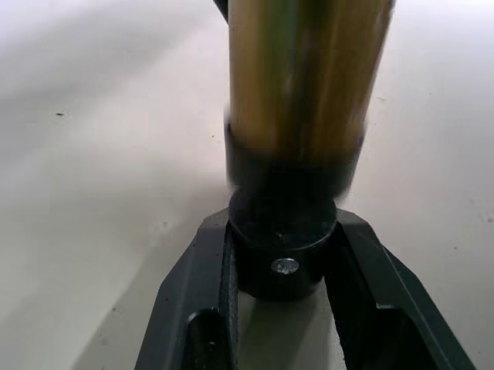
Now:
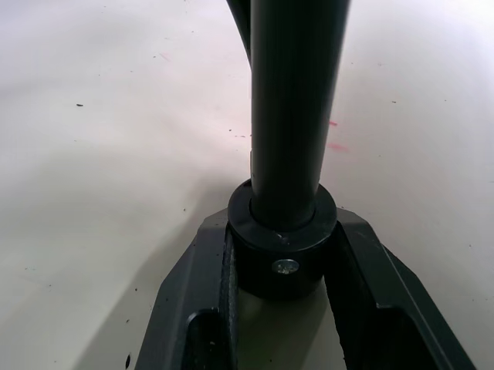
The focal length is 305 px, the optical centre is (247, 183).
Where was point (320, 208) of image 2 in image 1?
on the gripper
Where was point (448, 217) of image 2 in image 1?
[448, 215]
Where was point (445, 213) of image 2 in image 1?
[446, 210]
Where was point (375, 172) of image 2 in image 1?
[374, 170]
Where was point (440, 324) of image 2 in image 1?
on the gripper
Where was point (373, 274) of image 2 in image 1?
on the gripper
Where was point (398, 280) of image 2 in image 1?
on the gripper
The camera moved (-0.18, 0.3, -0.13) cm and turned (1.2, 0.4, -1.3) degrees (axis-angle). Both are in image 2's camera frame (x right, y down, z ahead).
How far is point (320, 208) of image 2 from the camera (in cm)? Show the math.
Same point in image 1: it moves with the camera, so can't triangulate
Depth by eye: about 7.7 cm
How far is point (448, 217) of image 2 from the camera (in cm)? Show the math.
Same point in image 1: (448, 215)
Lens distortion: small
Corrected for the turn = (448, 215) rotated by (-1.2, -0.4, 1.3) degrees = (445, 226)
Disparity in y = 226 - 217 = 9 px, too small to triangulate
Depth by eye: about 11.5 cm
